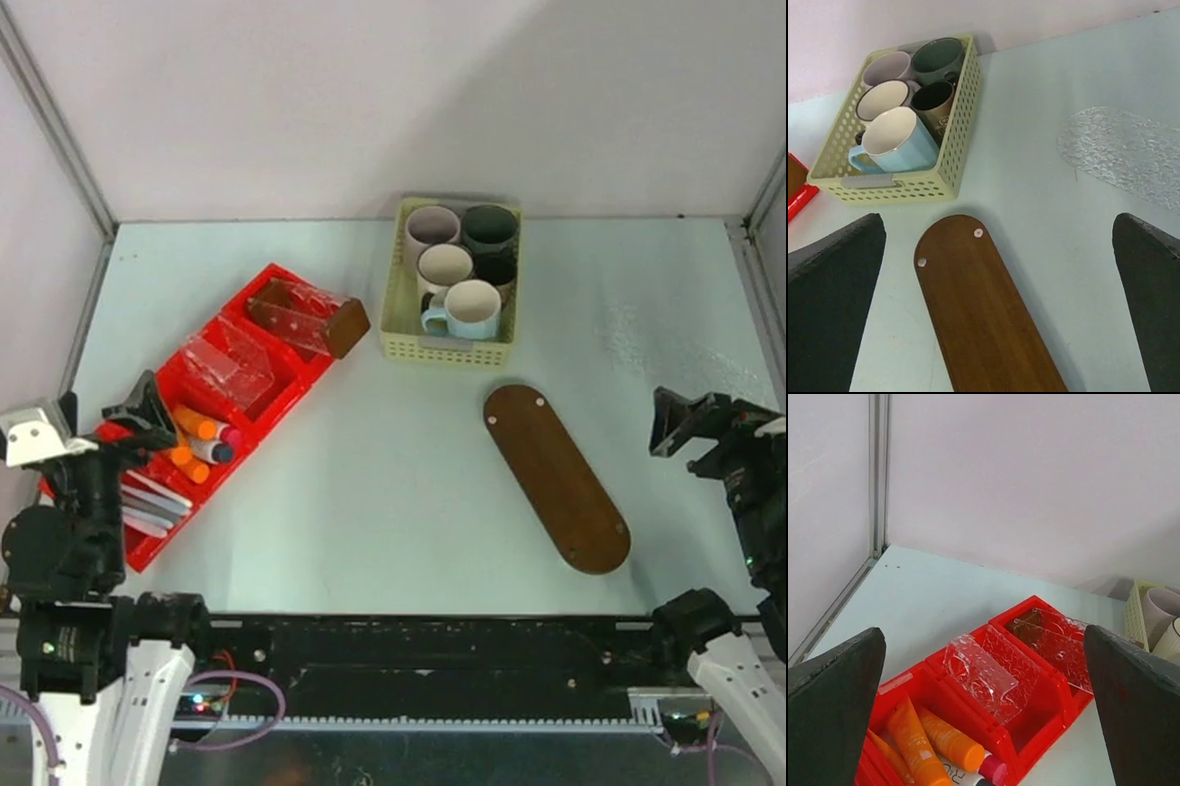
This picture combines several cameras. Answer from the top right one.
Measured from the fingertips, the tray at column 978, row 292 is 0.306 metres away.
